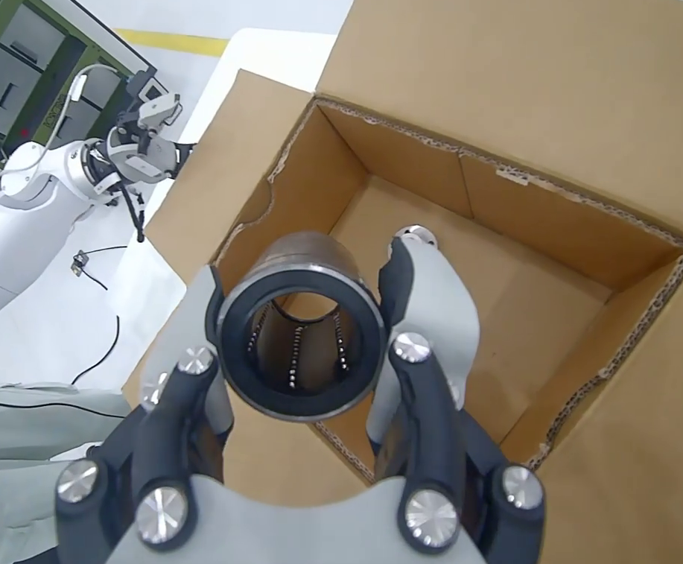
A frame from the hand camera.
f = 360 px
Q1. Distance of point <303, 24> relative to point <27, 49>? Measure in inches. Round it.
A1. ~44 in

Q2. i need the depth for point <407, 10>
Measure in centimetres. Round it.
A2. Somewhere near 27 cm.

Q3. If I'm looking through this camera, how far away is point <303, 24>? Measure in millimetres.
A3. That's 1489 mm.

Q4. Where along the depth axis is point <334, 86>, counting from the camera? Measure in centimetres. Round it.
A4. 31 cm.

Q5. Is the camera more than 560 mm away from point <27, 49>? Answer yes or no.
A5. yes

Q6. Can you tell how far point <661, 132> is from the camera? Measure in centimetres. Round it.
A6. Somewhere near 20 cm.

